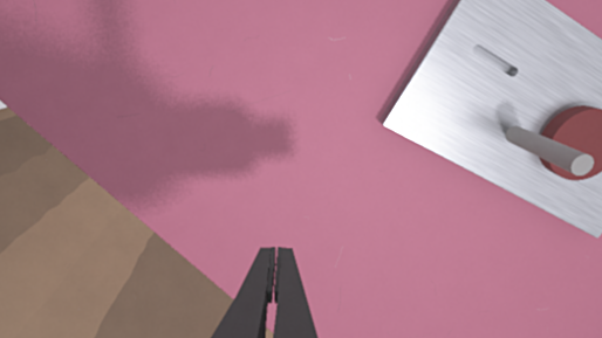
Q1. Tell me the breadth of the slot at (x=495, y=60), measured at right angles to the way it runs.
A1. 6mm

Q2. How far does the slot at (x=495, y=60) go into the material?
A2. 6mm

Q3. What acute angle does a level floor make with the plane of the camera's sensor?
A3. 24 degrees

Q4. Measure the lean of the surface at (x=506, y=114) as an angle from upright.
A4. 90 degrees

